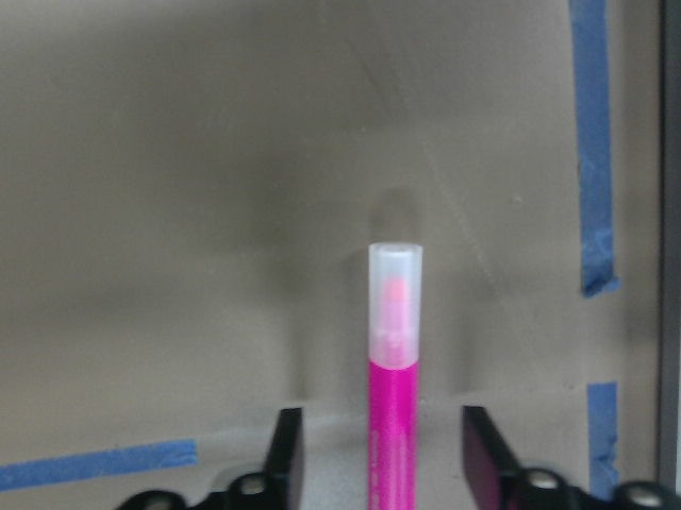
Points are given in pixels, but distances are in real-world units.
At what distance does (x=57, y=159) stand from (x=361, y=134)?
0.291 ft

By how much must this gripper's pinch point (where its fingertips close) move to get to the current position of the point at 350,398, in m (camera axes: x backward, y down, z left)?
(-0.003, -0.011, 0.010)

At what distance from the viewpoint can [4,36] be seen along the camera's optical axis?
136 millimetres

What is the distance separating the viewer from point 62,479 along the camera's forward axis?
167 millimetres

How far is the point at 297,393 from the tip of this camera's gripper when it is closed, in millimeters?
30

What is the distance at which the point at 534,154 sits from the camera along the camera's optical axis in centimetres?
14.6

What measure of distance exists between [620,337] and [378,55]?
0.117 metres

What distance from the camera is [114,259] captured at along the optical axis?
0.150 meters

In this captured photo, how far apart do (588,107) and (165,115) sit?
4.82 inches

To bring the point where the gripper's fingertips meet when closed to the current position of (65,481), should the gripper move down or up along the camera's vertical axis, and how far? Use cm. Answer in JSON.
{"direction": "down", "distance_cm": 1.9}

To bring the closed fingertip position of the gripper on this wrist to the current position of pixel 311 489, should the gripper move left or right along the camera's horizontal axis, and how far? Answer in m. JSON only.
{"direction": "left", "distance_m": 0.024}

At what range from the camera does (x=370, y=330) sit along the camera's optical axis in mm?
150

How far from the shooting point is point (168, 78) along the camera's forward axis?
0.139m

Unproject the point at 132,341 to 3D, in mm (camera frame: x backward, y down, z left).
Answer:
(-156, 27, 67)

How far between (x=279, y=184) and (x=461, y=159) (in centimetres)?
5.4

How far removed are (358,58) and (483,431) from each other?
0.110m

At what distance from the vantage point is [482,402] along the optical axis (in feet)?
0.539

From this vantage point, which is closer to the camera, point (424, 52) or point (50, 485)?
point (424, 52)

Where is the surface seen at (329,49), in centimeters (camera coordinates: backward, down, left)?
(-13.8, -5.8, 0.4)

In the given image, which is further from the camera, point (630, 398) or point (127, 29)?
point (630, 398)

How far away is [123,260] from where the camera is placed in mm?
151

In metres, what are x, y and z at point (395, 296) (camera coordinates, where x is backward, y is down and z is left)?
(-0.143, 0.012, -0.015)

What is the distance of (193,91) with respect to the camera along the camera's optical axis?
140 millimetres

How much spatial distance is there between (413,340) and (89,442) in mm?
113
